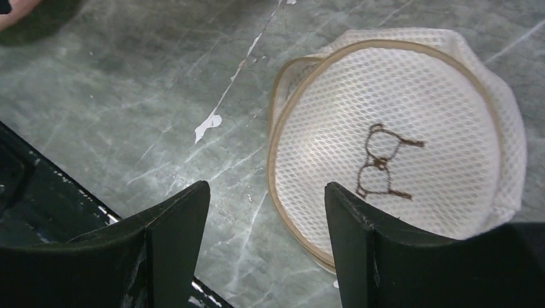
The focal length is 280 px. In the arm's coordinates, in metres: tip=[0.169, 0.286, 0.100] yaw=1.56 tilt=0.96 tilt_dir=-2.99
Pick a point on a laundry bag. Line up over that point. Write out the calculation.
Laundry bag: at (396, 119)
Where the gripper would land: (290, 183)
Error right in the image ~ 0.077 m
Error up in the image ~ 0.046 m
Image right, in the arm's axes = (cos(yaw), sin(yaw)) = (cos(1.56), sin(1.56)) = (0.011, 1.000)
Image up, in the arm's axes = (-sin(yaw), cos(yaw)) = (-1.000, 0.011)
Move = error right * image right + error up * image up = 0.077 * (0.011, 1.000) + 0.046 * (-1.000, 0.011) = (-0.045, 0.078) m
Target = tip + move = (0.169, 0.286) + (-0.045, 0.078) = (0.124, 0.364) m
Length of the move = sqrt((-0.045)**2 + 0.078**2) = 0.090 m
Lined up before the move (within 0.02 m)? 0.090 >= 0.02, so no
